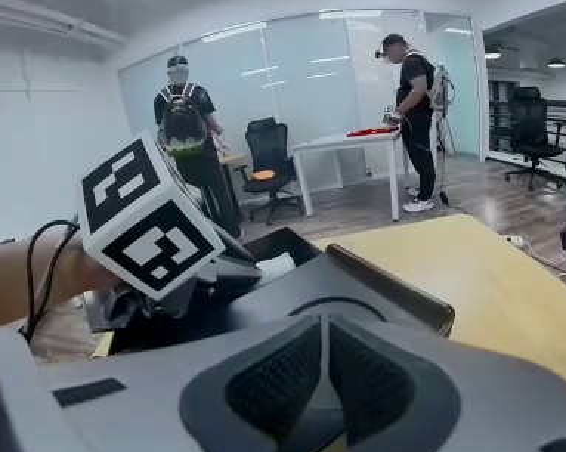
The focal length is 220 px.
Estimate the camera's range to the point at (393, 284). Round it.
16 centimeters
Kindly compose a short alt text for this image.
A wide-angle view over a grey device and a marker cube toward two people working in a glass-walled room.
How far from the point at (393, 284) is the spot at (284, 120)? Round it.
295 centimeters
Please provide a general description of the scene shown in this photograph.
The photograph shows a bright room with glass partitions, office chairs and tables, where two people wearing backpacks are standing in the background. In the foreground, a grey device and a cube bearing black-and-white square markers appear near a dark open container and a yellow tabletop.
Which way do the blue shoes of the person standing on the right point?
The shoes worn by the person on the right are white rather than blue.
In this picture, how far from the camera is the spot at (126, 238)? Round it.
12 centimeters
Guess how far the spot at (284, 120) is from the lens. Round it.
274 centimeters
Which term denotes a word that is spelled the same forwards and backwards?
A palindrome.
